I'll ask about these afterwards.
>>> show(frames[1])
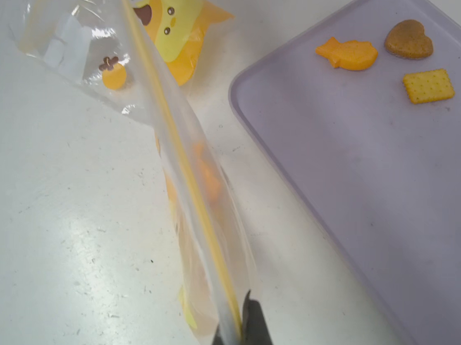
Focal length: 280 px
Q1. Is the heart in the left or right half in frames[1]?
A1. right

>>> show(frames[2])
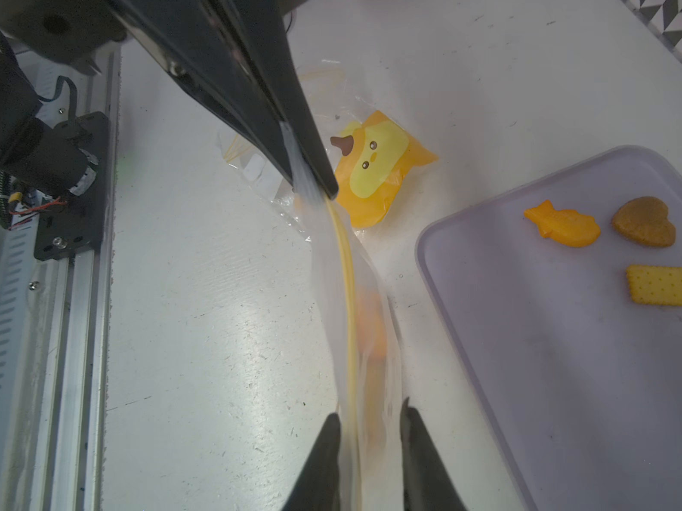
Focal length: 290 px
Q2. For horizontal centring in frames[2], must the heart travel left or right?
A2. left

